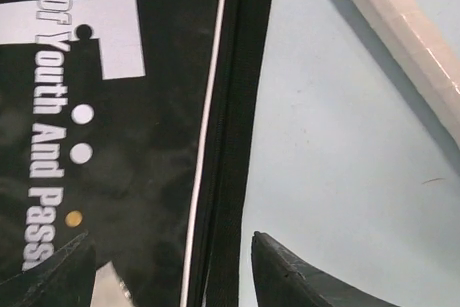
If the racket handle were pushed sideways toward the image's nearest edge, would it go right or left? right
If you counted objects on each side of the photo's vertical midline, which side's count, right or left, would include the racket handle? right
